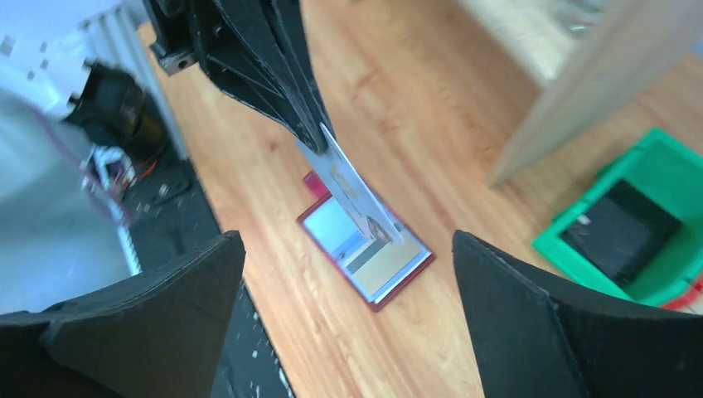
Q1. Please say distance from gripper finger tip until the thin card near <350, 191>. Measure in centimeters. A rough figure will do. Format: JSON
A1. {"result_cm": 8}

